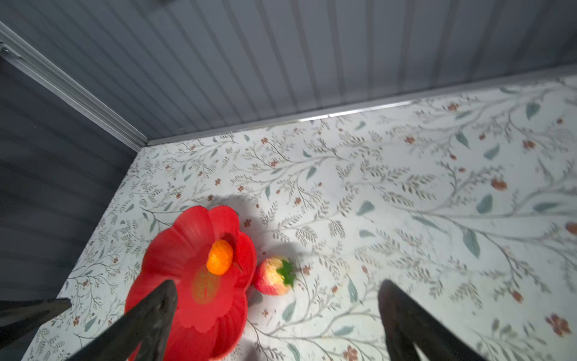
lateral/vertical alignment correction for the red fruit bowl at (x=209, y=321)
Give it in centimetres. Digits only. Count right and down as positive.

-11.1, 26.3

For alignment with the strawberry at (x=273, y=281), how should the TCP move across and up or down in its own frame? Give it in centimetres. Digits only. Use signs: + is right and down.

-0.4, 16.2

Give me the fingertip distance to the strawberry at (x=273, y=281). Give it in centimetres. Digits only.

20.6

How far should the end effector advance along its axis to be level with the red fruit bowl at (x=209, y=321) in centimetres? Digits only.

13.7

